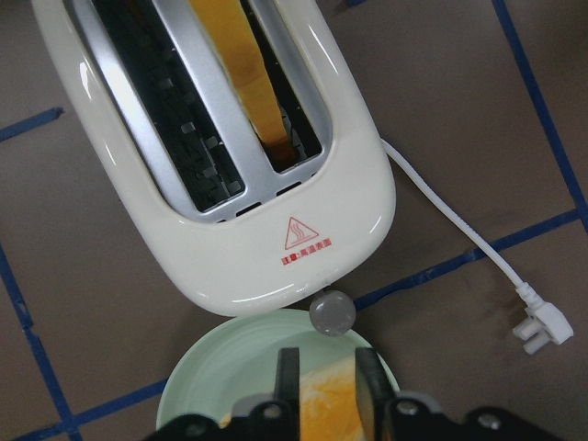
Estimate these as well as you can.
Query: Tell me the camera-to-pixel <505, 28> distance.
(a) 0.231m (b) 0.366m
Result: (b) 0.366m
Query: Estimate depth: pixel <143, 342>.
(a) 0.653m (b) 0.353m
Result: (b) 0.353m
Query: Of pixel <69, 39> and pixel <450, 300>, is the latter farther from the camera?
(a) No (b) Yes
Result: (b) Yes
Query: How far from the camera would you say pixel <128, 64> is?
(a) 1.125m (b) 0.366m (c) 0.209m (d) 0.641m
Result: (c) 0.209m
